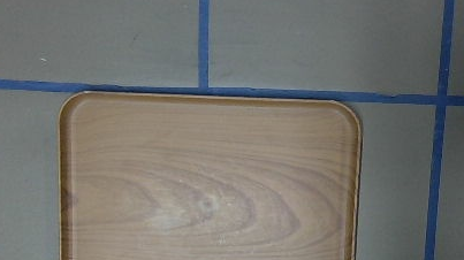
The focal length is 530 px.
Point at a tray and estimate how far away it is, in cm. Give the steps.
Pixel: (203, 200)
Edges: (61, 195), (356, 207)
Span in pixels = sqrt((356 - 61)^2 + (207 - 195)^2) = 295 px
Real span: about 31.0 cm
Depth = focal length * real span / span in pixels = 530 * 31.0 / 295 = 55.7 cm
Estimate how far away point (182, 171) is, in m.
0.56
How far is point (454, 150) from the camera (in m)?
0.55
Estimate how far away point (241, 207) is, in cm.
55.7
